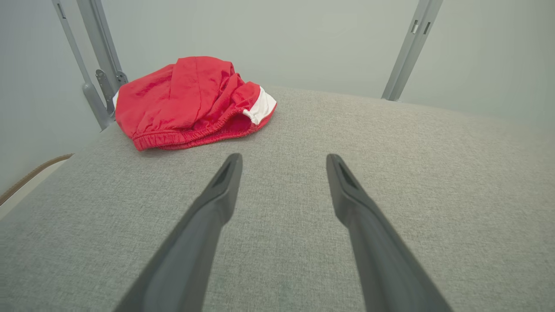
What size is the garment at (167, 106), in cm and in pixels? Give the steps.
Real size ~ 20.9 cm
Edge pixels: (116, 117), (260, 87)
Size in pixels = sqrt((260 - 116)**2 + (117 - 87)**2) = 147 px
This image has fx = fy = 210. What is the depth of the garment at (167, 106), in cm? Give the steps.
Distance = focal length * real size / size in pixels = 210 * 20.9 / 147 = 29.9 cm
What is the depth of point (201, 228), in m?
0.07
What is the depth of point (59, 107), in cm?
54.9
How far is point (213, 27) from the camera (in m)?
0.66
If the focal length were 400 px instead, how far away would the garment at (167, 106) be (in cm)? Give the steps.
Distance = focal length * real size / size in pixels = 400 * 20.9 / 147 = 56.9 cm
